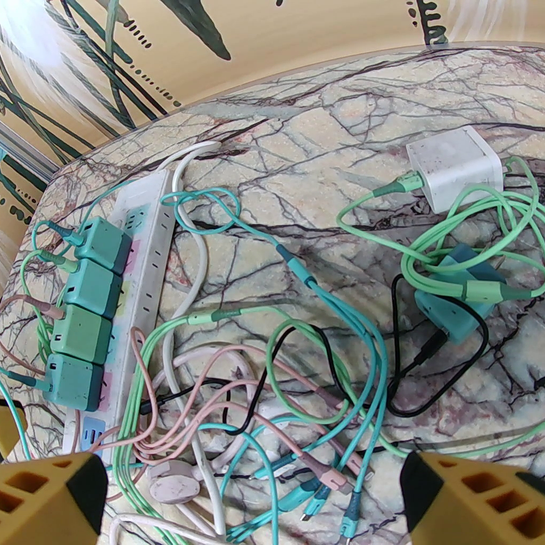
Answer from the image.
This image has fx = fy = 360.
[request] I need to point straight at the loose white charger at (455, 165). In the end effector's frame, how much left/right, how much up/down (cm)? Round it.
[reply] You'd move 12 cm to the right and 6 cm up.
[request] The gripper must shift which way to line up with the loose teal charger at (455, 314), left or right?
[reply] right
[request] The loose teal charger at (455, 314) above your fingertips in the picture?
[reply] Yes.
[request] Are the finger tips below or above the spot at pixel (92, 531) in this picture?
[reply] The finger tips appear above the spot at pixel (92, 531) in the picture.
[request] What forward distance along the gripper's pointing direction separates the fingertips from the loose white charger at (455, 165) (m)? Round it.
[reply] Estimated 0.14 m.
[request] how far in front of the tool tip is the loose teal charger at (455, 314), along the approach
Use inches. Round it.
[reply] About 3 in.
